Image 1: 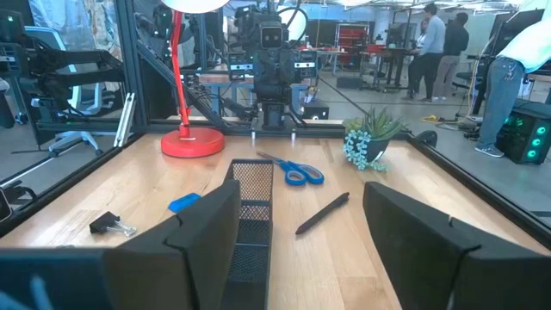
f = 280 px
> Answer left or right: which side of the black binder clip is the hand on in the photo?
Right.
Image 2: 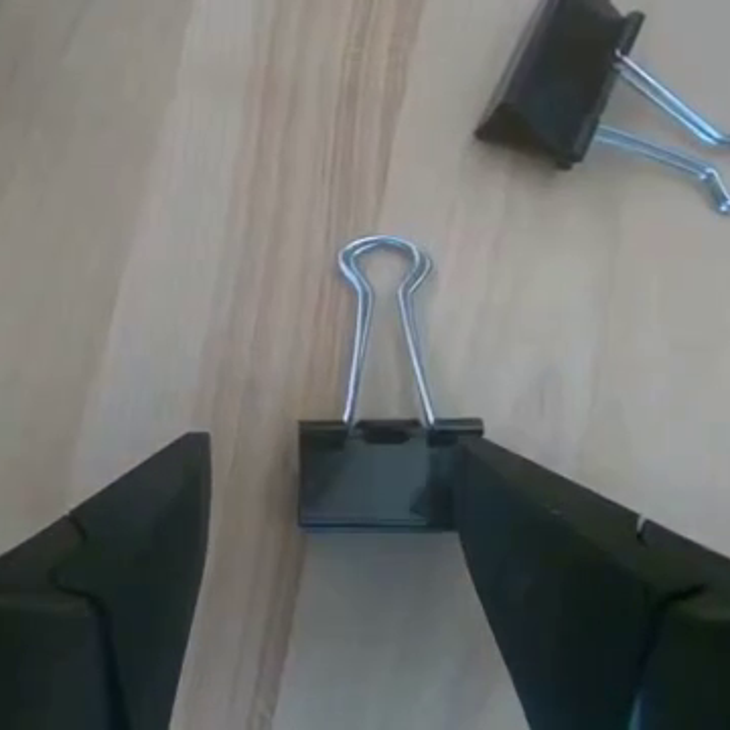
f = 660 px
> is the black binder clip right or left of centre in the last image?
Right.
